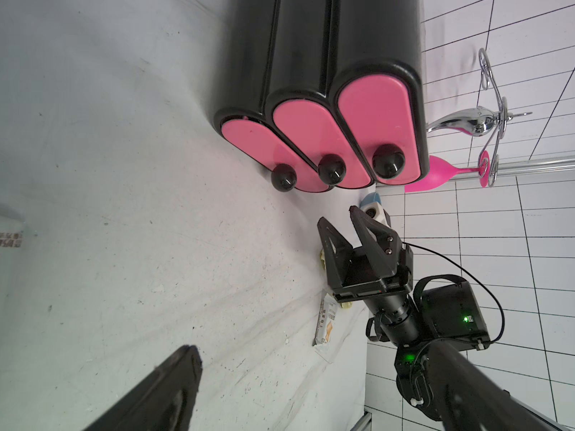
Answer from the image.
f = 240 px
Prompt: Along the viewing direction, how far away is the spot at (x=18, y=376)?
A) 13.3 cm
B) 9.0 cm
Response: A

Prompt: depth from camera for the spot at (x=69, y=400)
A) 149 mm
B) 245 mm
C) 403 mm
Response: A

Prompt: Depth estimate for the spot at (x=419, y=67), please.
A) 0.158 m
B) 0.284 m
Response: A

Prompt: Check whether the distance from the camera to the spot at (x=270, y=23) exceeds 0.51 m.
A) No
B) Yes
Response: A

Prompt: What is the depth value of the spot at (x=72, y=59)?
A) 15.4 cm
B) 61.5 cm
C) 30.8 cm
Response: A

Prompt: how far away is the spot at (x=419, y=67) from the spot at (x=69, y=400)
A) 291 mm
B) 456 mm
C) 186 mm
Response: A

